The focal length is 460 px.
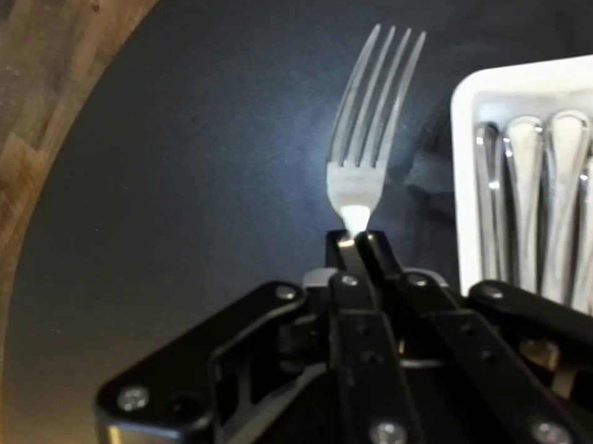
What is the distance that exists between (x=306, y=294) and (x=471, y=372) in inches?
2.05

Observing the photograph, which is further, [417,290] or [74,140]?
[74,140]

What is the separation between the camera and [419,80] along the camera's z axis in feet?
0.994

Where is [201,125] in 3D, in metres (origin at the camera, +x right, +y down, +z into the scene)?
(-0.073, -0.075, 0.351)

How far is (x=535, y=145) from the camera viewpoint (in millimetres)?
274

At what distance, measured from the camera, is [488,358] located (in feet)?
0.296

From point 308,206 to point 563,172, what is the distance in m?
0.159

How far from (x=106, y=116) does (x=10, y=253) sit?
1.279 meters

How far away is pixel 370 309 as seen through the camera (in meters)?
0.113

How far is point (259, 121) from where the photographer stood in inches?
13.28

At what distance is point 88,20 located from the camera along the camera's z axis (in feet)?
3.991

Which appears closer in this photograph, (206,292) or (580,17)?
(580,17)

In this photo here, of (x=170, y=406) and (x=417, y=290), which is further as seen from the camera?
(x=417, y=290)

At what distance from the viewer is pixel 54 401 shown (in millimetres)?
430

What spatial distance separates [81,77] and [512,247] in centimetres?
126.9

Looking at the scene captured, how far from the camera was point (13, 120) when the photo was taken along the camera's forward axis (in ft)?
4.368

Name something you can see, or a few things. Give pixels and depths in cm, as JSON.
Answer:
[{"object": "black table", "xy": [186, 184], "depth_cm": 36.1}, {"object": "white rack", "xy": [465, 184], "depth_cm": 25.6}]

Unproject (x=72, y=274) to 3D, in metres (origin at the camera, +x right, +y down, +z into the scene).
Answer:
(-0.201, 0.047, 0.404)
